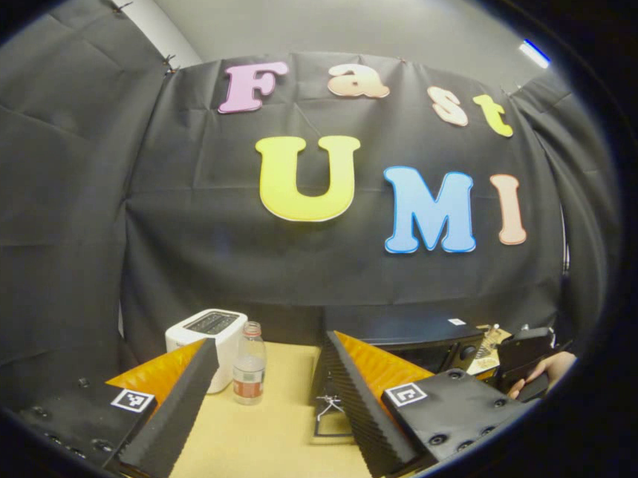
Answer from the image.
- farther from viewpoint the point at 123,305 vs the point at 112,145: the point at 123,305
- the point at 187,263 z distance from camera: 0.721m
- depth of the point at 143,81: 0.621m
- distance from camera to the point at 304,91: 0.796m
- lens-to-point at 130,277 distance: 0.653m
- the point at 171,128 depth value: 0.736m
